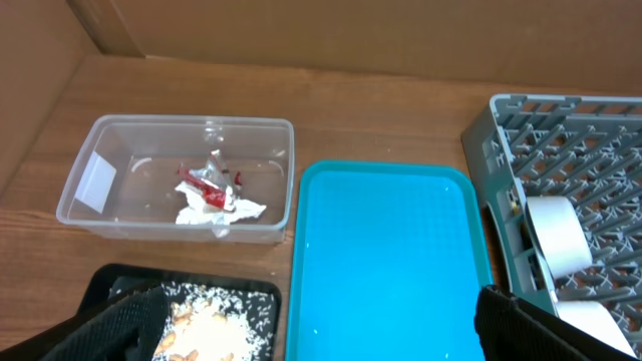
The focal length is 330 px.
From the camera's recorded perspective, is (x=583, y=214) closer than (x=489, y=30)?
Yes

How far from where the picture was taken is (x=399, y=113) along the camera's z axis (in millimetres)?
662

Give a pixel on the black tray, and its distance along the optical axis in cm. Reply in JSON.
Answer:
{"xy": [201, 273], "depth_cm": 49.6}

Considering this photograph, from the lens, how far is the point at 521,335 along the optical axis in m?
0.075

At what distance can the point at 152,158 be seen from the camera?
592mm

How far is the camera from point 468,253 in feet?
1.718

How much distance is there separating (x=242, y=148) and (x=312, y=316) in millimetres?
302

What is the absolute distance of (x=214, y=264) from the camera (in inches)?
19.80

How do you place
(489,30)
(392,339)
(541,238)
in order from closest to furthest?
(541,238), (392,339), (489,30)

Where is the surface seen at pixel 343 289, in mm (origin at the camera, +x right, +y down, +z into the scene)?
(32, 162, 489)

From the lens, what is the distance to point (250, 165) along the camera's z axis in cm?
59.0

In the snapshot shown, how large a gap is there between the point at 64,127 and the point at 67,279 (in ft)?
0.991

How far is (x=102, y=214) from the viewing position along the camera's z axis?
0.513 metres

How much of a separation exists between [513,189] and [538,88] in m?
0.366

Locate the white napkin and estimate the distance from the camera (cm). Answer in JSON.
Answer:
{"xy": [206, 210], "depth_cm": 51.2}

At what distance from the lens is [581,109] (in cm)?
58.7

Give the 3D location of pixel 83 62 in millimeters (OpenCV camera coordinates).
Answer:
(-517, -258, 700)

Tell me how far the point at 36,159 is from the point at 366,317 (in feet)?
2.077

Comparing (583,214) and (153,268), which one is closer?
(153,268)
